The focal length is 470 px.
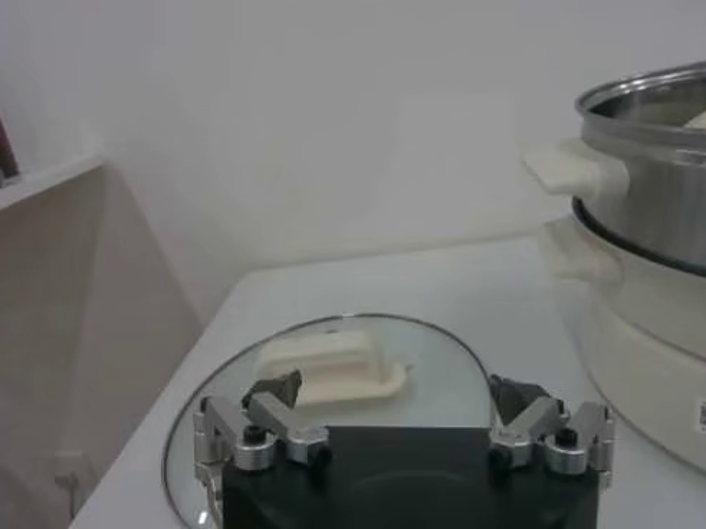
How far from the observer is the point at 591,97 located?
34.4cm

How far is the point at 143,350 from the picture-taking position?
828mm

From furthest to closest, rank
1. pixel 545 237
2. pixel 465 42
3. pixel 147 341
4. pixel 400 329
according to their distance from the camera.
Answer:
pixel 147 341 > pixel 465 42 > pixel 400 329 > pixel 545 237

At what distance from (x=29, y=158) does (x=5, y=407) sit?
53.3cm

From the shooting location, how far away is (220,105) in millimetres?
625

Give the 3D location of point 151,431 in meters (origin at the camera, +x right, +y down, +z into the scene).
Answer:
(-0.183, 0.153, 0.440)

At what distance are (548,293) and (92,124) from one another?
62.8 centimetres

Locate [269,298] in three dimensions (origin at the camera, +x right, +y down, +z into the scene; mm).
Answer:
(-109, 44, 629)

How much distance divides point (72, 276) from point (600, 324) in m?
0.771

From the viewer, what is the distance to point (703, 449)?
0.266 meters

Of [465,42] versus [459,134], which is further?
[459,134]

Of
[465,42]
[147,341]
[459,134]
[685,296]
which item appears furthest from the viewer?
[147,341]

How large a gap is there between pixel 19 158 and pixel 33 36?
0.171 m

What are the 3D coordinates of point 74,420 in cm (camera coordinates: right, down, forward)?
(-53.4, 29.9, 92.9)

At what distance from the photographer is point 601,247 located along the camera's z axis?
287 millimetres

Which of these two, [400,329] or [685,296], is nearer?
[685,296]

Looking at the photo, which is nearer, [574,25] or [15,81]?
[574,25]

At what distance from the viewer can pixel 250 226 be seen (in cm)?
69.6

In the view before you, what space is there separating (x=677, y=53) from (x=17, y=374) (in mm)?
1146

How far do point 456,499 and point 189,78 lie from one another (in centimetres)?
62.3

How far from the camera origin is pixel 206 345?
555mm

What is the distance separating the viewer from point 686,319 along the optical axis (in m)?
0.248

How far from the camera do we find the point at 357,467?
0.141m
